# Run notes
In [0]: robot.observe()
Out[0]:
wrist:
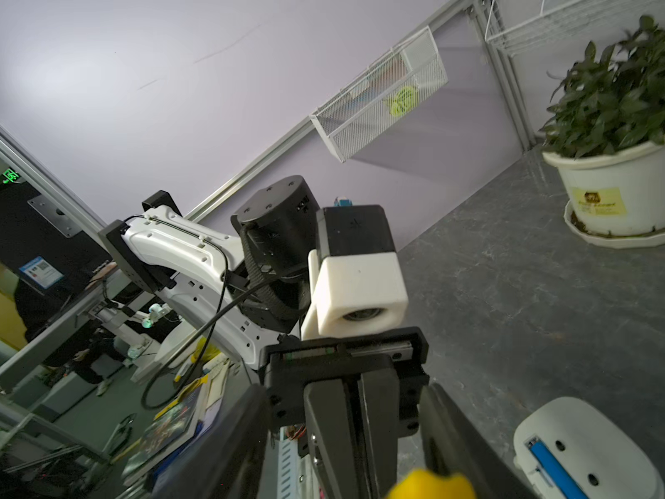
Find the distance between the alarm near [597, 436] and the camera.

27.1 centimetres.

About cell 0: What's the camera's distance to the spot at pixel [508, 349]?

39.4 centimetres.

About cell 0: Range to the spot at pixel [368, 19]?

60.1 centimetres.

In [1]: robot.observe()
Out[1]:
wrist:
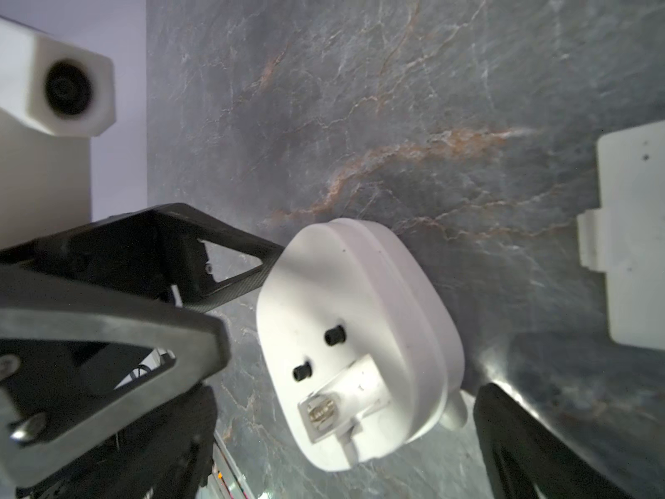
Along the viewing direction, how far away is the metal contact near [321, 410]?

11.3 centimetres.

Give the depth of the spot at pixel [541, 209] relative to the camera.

9.2 centimetres.

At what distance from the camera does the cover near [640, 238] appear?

7.6 centimetres.

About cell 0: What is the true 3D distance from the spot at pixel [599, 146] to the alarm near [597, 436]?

31.4 centimetres.

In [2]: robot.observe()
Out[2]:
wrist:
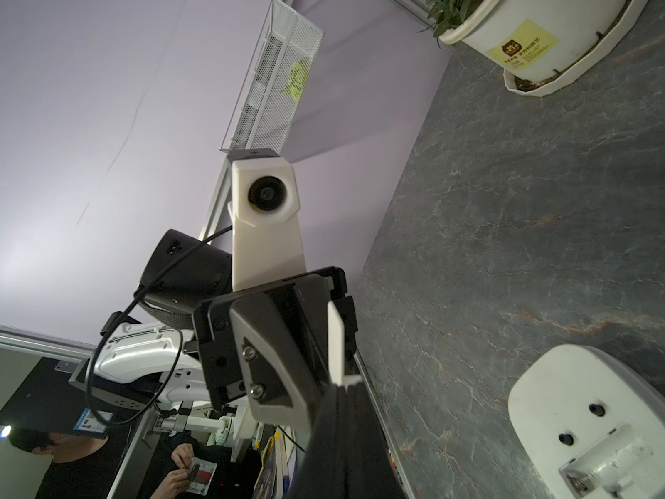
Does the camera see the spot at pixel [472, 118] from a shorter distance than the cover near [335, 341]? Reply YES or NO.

NO.

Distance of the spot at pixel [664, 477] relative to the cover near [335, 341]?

20.7 centimetres.

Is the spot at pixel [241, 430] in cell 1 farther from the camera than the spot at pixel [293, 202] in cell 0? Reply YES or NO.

YES.

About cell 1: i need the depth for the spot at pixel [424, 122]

12.0 centimetres.

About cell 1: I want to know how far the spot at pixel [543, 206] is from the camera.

9.2 centimetres.

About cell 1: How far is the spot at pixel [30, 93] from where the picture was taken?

9.2 centimetres.

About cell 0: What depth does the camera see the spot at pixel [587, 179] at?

37.3 centimetres.

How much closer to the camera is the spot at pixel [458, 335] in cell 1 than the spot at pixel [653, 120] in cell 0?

18.2 centimetres.

